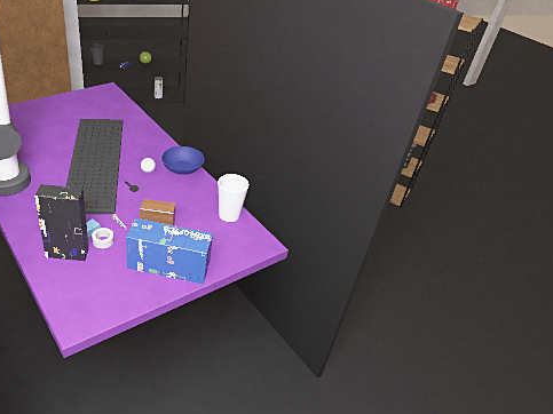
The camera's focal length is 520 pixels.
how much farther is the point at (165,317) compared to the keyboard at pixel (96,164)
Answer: 0.62 m
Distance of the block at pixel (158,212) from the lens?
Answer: 1.17 m
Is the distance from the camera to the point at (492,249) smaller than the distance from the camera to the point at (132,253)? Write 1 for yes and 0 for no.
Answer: 0
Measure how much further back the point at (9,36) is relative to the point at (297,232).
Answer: 0.41 m
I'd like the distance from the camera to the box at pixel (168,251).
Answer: 1.05 m
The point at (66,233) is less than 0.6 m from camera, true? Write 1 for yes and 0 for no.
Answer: 0
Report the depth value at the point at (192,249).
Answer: 1.04 m
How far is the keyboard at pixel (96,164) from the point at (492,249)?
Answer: 1.97 m
